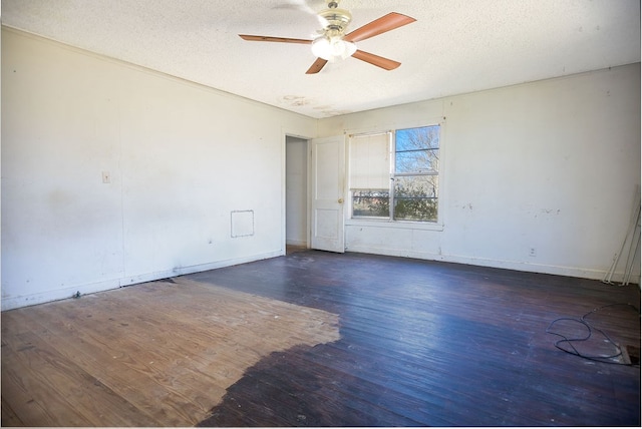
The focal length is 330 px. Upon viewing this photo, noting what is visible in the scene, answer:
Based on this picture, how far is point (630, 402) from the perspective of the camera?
178cm

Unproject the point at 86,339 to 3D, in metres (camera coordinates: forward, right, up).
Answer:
(2.55, -1.81, -0.96)

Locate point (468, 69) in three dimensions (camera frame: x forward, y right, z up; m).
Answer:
(4.11, 1.84, 1.80)

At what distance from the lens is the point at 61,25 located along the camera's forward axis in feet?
10.1

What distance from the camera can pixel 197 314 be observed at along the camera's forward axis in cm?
311

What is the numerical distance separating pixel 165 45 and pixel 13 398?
10.6ft

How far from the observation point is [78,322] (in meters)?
2.89

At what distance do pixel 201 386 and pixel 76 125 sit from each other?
3197 mm

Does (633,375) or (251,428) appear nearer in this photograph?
(251,428)

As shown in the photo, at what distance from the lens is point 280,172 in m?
6.04

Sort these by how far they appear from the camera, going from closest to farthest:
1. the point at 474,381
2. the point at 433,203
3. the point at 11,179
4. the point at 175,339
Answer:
the point at 474,381
the point at 175,339
the point at 11,179
the point at 433,203

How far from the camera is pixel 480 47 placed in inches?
136

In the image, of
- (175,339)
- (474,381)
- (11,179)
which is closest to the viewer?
(474,381)

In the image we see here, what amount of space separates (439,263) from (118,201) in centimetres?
463

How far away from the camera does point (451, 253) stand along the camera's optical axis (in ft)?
17.6

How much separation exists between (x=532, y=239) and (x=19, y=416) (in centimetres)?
546

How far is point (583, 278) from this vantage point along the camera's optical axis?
14.2 ft

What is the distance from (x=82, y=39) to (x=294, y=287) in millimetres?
3441

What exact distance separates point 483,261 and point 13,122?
5970 millimetres

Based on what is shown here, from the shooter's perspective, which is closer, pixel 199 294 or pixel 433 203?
pixel 199 294

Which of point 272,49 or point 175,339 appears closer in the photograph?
point 175,339

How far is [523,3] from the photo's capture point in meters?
2.68

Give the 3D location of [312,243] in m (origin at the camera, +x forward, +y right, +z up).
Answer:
(6.82, -0.18, -0.59)
